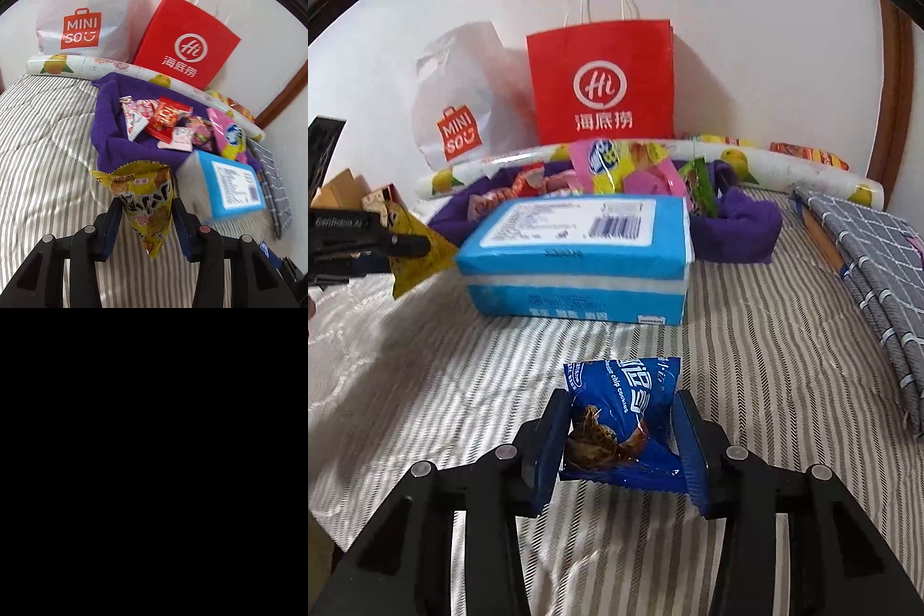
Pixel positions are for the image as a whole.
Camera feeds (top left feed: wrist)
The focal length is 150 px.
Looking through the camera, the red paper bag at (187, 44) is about 28.1 centimeters away.
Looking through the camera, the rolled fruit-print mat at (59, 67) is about 22.5 centimeters away.
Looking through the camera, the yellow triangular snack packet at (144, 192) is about 8.6 centimeters away.
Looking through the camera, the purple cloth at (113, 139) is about 15.7 centimeters away.
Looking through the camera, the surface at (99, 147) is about 15.3 centimeters away.
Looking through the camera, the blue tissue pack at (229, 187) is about 16.6 centimeters away.
